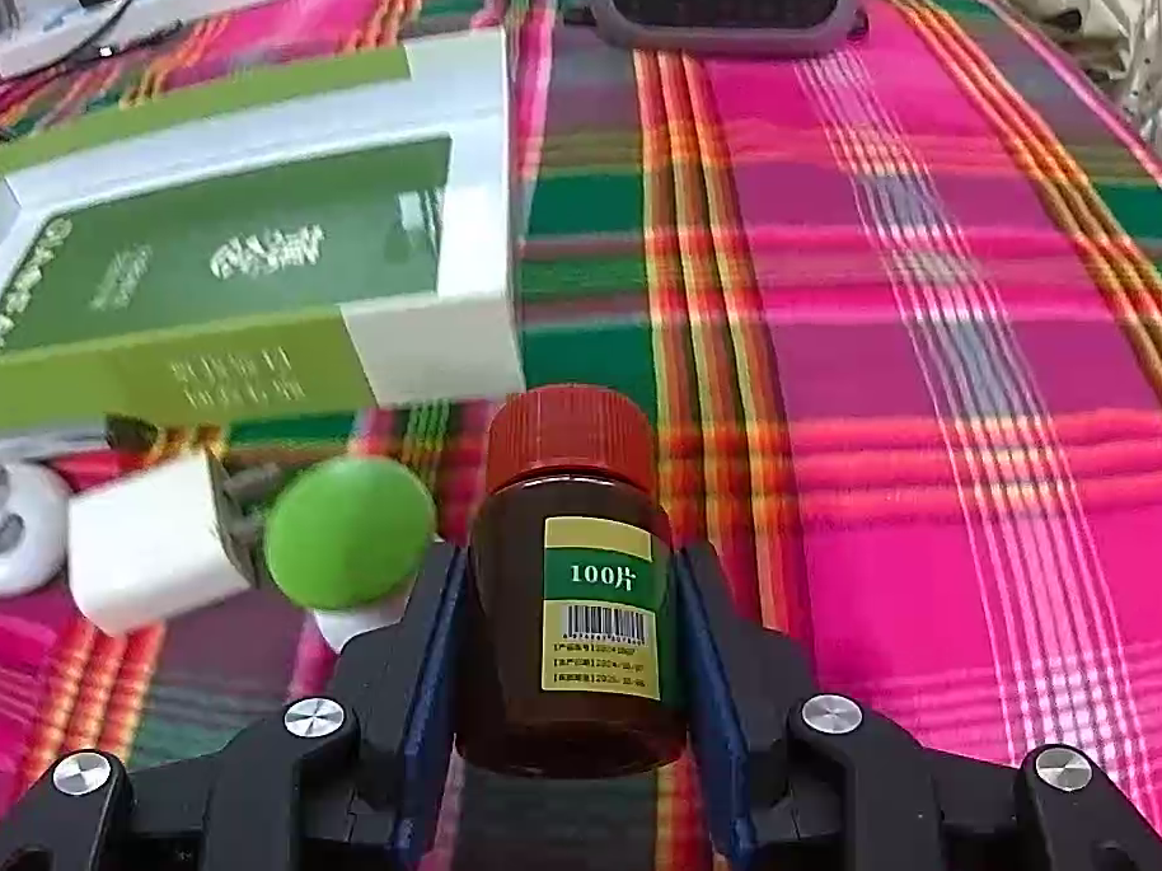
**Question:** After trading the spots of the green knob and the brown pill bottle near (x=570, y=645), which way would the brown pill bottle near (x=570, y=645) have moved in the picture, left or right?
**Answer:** Left.

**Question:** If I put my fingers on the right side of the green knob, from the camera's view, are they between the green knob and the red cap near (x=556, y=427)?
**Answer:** Yes.

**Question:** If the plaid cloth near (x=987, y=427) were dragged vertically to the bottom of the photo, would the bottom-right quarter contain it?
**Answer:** Yes.

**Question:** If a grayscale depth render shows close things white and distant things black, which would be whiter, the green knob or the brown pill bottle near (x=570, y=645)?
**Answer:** The brown pill bottle.

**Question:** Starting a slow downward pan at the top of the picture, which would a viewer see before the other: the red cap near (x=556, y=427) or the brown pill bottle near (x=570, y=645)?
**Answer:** The red cap.

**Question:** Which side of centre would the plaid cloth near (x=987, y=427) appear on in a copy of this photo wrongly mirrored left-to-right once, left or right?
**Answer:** Left.

